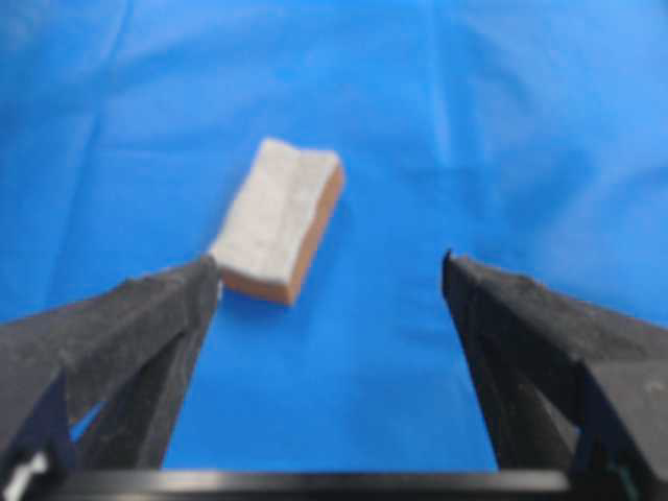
Comparing how far the spot at (32, 425) and the sponge seen at (280, 219) are from the camera, the farther is the sponge seen at (280, 219).
Looking through the camera, the spot at (658, 105) is about 50.6 centimeters away.
The spot at (320, 17) has a depth from the camera of 57.2 centimeters.
The spot at (320, 17) and the sponge seen at (280, 219) are 23.9 centimeters apart.
The straight-line distance between the spot at (368, 26) and the spot at (181, 288) is 47.5 centimeters.
